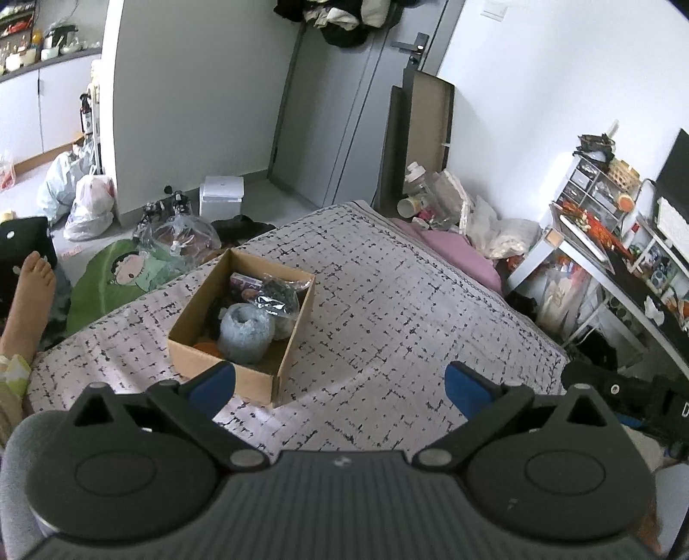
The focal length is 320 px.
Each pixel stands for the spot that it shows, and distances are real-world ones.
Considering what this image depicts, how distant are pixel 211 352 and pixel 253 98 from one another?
56.23 inches

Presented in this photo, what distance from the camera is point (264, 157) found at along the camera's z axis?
1.691 meters

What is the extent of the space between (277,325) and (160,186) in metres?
1.237

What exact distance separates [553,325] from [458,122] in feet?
2.698

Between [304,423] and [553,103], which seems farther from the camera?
[553,103]

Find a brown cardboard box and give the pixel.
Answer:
(285, 352)

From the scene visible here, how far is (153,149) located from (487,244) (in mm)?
1365

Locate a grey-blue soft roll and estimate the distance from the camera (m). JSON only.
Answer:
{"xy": [246, 332], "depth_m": 0.418}

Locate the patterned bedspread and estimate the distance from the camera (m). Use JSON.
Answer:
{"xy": [388, 310], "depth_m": 0.621}

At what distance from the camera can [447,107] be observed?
1027 mm

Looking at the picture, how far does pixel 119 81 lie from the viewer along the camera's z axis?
796 mm

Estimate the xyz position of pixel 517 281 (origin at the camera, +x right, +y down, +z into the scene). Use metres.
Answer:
(0.532, -0.021, 0.866)

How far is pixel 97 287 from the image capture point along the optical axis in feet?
3.151

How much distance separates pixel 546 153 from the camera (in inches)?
34.68

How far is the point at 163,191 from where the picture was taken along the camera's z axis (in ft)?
4.299

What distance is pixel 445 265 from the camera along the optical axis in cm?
76.6

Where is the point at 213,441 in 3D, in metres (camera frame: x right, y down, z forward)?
(-0.029, 0.035, 0.063)

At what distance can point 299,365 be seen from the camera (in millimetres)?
491

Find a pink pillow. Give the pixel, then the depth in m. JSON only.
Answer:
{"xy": [457, 254], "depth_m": 0.834}

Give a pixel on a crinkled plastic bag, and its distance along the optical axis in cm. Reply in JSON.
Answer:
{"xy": [278, 297], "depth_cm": 46.4}

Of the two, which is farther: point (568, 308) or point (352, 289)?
point (568, 308)

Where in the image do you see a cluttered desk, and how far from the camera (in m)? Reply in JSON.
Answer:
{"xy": [603, 259], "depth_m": 0.580}

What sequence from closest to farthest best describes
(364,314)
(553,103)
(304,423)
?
(304,423) → (364,314) → (553,103)
